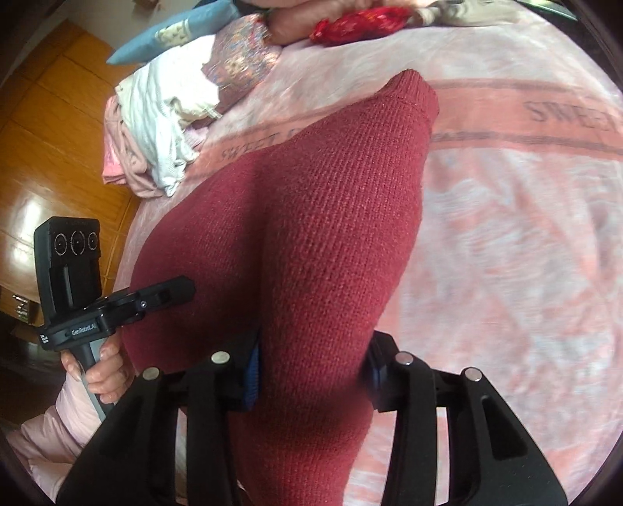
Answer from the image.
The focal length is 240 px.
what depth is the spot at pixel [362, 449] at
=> approx. 16.4 cm
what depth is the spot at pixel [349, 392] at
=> approx. 9.1 cm
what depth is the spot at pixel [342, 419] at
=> approx. 8.9 cm
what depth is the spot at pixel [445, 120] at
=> approx. 22.4 cm
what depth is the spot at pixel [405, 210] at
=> approx. 10.2 cm
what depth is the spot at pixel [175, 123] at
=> approx. 47.6 cm
